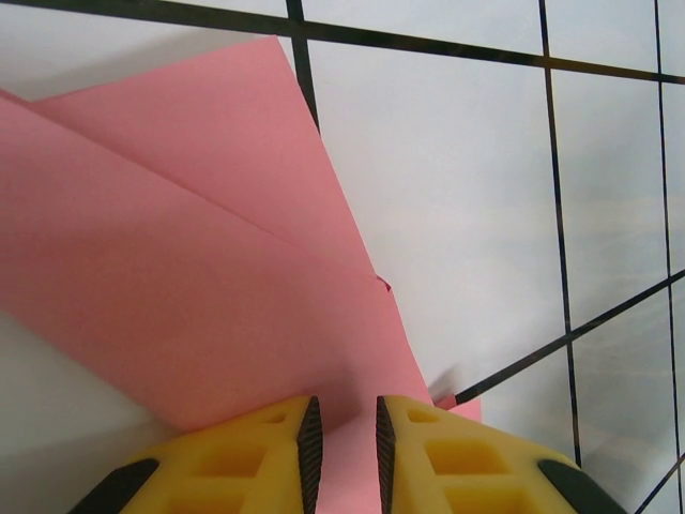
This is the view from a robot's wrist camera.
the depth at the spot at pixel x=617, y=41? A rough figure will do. 177 mm
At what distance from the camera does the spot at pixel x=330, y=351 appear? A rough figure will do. 95 mm
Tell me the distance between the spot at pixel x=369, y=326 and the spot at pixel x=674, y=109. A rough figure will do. 217 mm
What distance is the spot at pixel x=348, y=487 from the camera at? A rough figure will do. 99 mm
